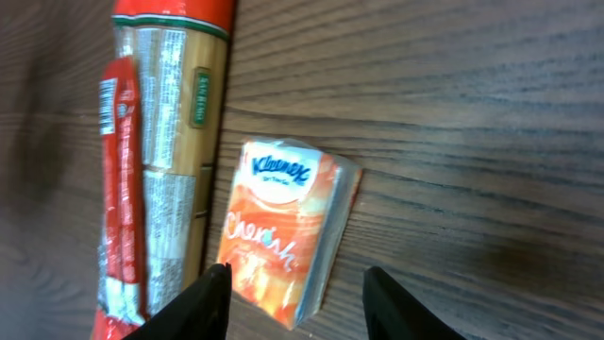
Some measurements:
Tell me whether the barcode at (108, 84) is above or below the gripper axis in the wrist view, and how far. Answer in millimetres. Reply in plain English. Answer: Shift 43 mm up to line up.
What's the left-right separation from the fingertips to the barcode at (108, 84), in millimetres? Reply in plain English. Answer: Maybe 111 mm to the left.
What's the approach distance from the fingertips to the barcode at (108, 84), in millimetres? Reply in plain English. Answer: 108 mm or so.
